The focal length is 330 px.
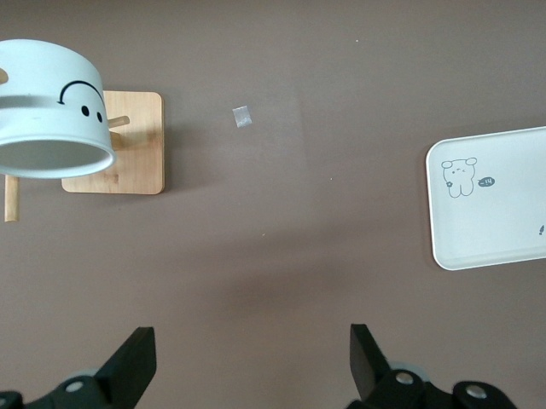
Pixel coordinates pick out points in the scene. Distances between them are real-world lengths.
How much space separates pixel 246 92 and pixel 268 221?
0.691 ft

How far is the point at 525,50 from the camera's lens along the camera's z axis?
525mm

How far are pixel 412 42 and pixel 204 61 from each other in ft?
1.09

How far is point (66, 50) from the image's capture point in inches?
10.42

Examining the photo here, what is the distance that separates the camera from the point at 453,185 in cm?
54.4

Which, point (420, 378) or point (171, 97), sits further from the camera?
point (171, 97)

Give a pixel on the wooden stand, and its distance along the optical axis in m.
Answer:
(136, 145), 0.518 m

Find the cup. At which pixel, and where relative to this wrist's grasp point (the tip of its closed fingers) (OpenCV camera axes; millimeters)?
(51, 102), offset (-159, -142, 83)

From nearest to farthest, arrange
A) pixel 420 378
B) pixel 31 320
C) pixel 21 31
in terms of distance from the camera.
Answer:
pixel 420 378 → pixel 21 31 → pixel 31 320

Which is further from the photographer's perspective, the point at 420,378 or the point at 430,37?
the point at 430,37

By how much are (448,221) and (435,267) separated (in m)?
0.08

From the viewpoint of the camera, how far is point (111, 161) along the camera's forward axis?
1.007ft

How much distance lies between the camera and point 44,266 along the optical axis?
0.55 m

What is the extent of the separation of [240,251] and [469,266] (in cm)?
39.0

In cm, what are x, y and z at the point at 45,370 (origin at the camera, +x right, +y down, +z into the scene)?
(-39.8, 28.1, 56.7)

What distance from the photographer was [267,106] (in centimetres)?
52.7

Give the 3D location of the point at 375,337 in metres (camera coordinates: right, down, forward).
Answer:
(0.174, 0.226, 0.573)

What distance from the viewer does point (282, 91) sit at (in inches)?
20.66

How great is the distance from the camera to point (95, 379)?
11.1cm
